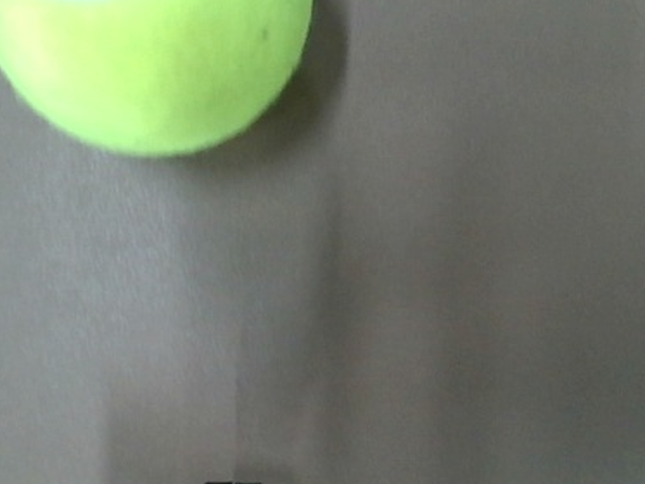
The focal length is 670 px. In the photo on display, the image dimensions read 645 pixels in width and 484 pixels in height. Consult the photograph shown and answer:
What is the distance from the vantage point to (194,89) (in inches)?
4.59

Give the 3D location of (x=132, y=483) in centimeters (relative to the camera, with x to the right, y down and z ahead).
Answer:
(-4.7, 6.0, 16.1)

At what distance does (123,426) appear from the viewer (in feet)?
0.525

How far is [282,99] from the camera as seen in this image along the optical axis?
0.160 meters

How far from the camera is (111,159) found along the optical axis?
15.8 cm

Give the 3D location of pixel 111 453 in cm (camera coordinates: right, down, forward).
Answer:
(-5.2, 5.2, 16.0)

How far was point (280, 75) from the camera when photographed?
128 millimetres

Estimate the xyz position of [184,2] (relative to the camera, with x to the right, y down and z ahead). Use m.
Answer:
(-0.022, -0.038, 0.107)

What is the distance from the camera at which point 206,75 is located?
11.6 cm

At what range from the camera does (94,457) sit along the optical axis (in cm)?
16.0

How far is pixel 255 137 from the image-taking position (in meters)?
0.160

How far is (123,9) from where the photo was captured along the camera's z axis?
105 millimetres
